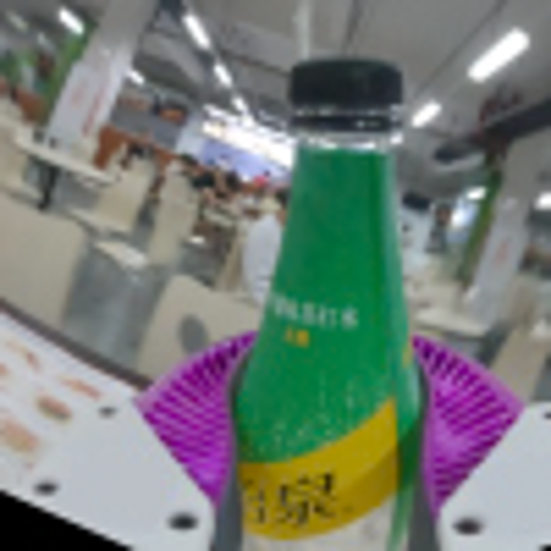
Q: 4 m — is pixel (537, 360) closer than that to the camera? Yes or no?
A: Yes.
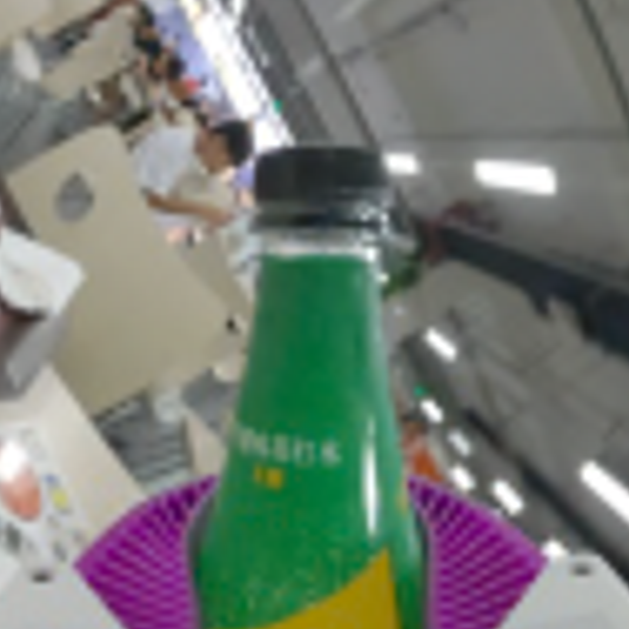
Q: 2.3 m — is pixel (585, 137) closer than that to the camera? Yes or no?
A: No.
